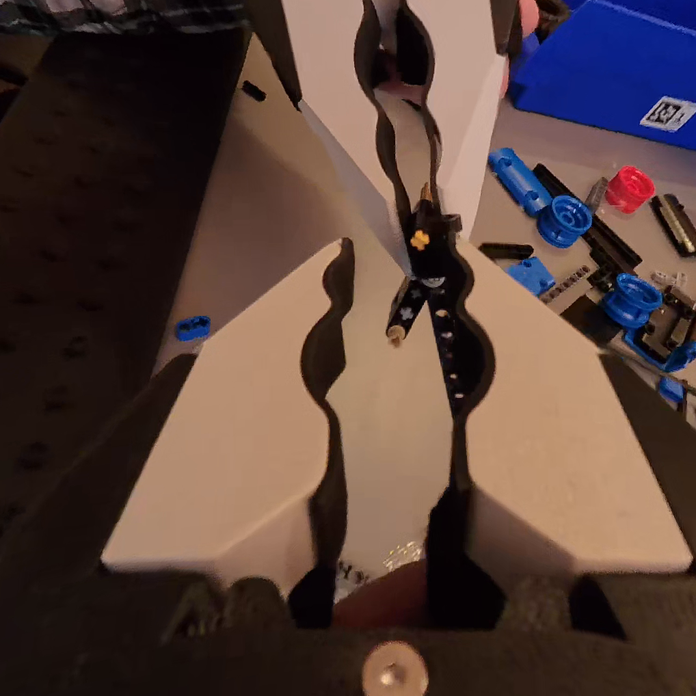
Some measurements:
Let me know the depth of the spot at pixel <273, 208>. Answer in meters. 0.314 meters
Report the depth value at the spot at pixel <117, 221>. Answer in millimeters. 263 millimeters
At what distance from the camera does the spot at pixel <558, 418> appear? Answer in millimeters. 80 millimeters
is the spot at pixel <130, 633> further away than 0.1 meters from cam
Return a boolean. false
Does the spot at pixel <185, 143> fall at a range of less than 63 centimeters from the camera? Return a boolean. true
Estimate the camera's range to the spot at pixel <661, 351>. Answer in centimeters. 32.8 centimeters
